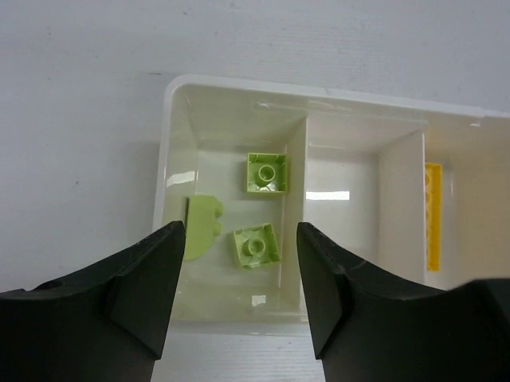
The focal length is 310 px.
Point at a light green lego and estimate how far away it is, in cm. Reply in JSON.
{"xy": [204, 207], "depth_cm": 22.7}
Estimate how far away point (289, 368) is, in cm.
25.4
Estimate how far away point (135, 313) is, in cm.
8.9
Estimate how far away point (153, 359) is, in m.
0.106
